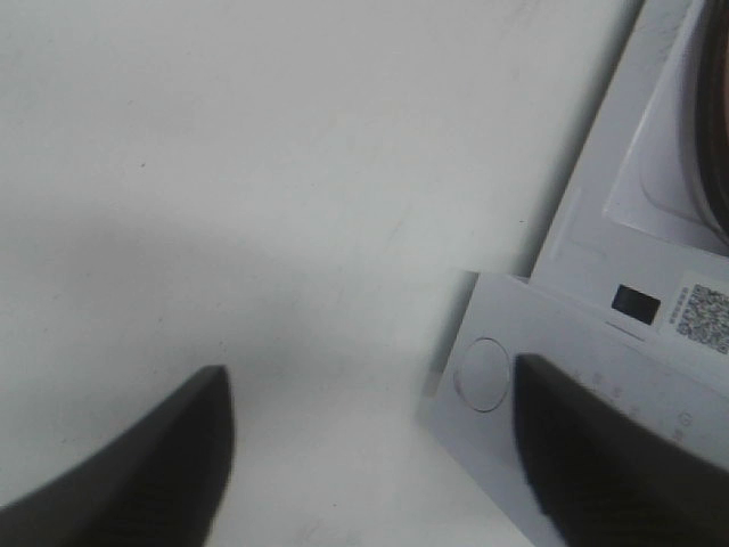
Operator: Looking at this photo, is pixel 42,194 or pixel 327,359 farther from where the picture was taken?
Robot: Pixel 327,359
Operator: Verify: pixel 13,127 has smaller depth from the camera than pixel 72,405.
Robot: Yep
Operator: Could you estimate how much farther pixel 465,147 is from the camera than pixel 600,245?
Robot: 1.5 inches
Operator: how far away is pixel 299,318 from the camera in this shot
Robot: 10.9 inches
